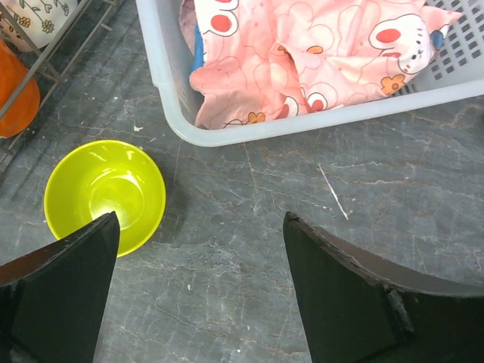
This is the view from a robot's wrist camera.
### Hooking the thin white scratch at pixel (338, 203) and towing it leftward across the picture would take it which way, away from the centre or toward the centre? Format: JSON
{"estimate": "toward the centre"}

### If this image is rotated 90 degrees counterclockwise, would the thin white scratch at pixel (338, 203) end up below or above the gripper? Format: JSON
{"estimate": "above"}

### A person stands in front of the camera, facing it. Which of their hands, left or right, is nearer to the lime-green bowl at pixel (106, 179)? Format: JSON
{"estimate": "right"}

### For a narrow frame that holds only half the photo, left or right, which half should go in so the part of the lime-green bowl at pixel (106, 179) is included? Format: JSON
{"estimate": "left"}

